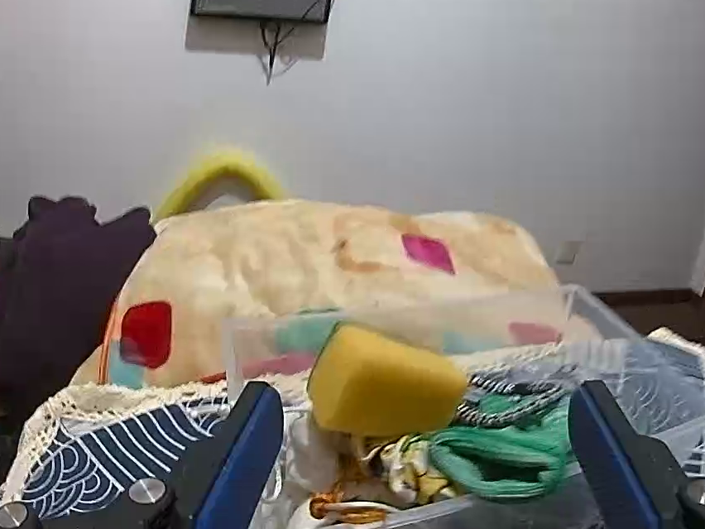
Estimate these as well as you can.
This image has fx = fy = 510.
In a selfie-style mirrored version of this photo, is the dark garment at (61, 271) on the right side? Yes.
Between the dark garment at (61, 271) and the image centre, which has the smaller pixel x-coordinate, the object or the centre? The object.
